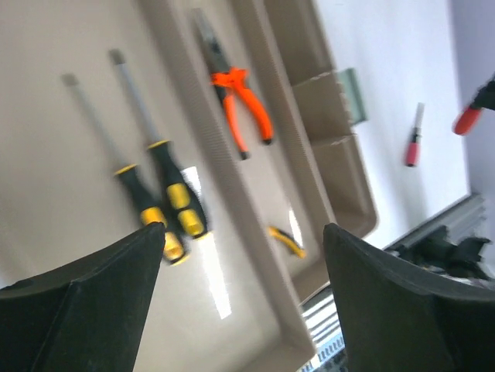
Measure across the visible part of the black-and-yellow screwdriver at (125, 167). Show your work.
True size ≈ 15.8 cm
Edge pixels: (69, 73), (182, 261)
Apparent size = √((182 − 69)² + (261 − 73)²) = 219 px
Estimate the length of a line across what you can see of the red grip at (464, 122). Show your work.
True size ≈ 4.0 cm
Edge pixels: (457, 133), (475, 109)
Apparent size = √((475 − 457)² + (133 − 109)²) = 30 px
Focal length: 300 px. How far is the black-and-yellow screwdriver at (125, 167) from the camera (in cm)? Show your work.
Distance = focal length × true size / apparent size = 300 × 15.8 / 219 = 21.6 cm
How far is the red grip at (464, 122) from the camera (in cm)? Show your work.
Distance = focal length × true size / apparent size = 300 × 4.0 / 30 = 40.0 cm
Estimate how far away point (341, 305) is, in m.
0.121
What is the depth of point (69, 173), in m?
0.212
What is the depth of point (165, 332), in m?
0.253
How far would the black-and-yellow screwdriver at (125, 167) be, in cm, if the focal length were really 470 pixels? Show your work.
Distance = focal length × true size / apparent size = 470 × 15.8 / 219 = 33.9 cm
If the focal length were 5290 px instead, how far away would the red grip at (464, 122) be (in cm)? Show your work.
Distance = focal length × true size / apparent size = 5290 × 4.0 / 30 = 705.3 cm
